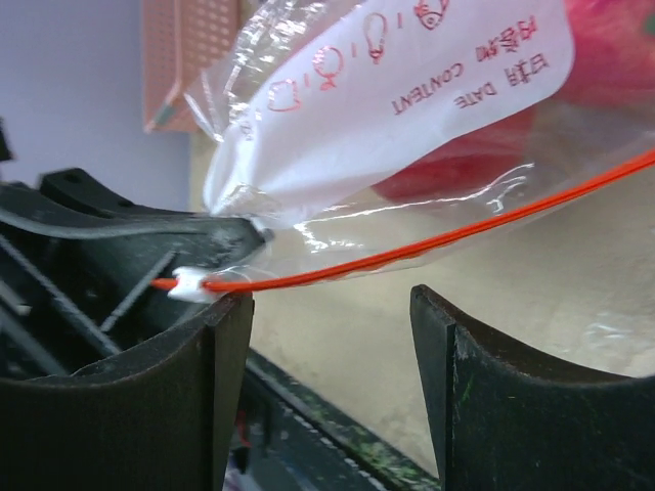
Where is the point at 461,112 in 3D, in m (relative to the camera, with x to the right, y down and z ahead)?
(0.038, -0.041, 0.119)

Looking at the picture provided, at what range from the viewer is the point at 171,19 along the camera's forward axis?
664 millimetres

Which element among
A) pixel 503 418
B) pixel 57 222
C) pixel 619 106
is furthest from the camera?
pixel 619 106

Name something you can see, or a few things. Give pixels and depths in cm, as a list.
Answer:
- small white slider (187, 283): 14.3 cm

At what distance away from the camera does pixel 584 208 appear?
19.5 cm

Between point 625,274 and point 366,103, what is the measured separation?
14.8cm

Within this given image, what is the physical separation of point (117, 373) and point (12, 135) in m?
0.74

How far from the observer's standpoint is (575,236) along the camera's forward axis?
19.9cm

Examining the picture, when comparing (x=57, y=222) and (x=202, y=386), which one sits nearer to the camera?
(x=202, y=386)

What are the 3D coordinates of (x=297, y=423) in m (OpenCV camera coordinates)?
(-0.039, 0.183, 0.424)

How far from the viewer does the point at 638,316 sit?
0.18m

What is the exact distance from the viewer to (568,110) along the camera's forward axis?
19.9 centimetres

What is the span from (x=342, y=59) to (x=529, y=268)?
15.9 centimetres

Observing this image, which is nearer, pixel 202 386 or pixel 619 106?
pixel 202 386

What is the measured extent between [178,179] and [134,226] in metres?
0.65

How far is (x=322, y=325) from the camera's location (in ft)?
1.27

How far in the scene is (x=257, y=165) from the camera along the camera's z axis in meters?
0.14

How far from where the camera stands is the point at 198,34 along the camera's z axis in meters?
0.49
